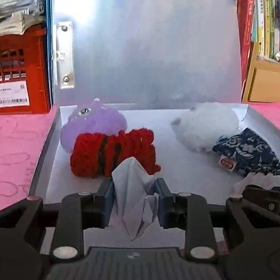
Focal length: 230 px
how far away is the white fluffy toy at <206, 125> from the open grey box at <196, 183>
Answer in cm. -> 8 centimeters
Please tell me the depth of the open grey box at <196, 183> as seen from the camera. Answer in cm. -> 24 centimeters
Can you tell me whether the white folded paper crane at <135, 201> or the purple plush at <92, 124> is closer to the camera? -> the white folded paper crane
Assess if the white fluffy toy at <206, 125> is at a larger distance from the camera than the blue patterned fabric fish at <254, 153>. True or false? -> true
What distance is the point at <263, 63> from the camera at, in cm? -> 40 centimeters
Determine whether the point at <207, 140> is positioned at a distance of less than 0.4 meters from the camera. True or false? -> true
